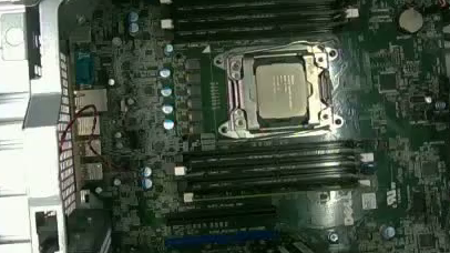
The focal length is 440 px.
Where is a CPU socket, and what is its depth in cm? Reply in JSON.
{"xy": [279, 88], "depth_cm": 35.2}
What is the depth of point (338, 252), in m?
0.356
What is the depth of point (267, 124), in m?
0.354
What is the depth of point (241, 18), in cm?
36.1
